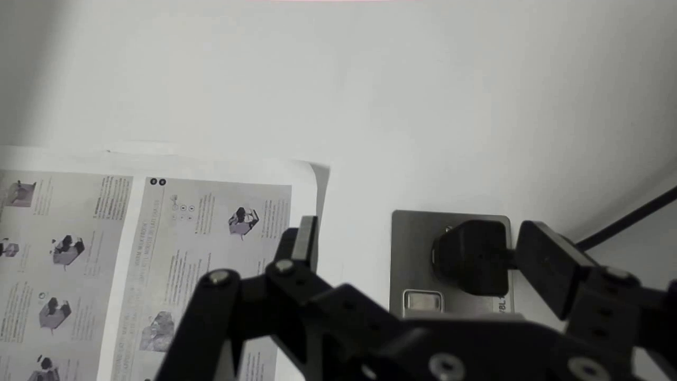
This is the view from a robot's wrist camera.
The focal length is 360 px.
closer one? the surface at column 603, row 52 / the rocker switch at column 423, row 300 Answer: the rocker switch at column 423, row 300
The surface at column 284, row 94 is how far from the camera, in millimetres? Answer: 301 millimetres
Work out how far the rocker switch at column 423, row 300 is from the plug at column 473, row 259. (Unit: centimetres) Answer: 4.9 centimetres
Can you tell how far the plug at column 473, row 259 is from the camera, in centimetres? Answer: 23.7 centimetres
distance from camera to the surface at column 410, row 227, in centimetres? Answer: 27.1 centimetres
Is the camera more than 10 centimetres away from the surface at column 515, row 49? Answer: yes
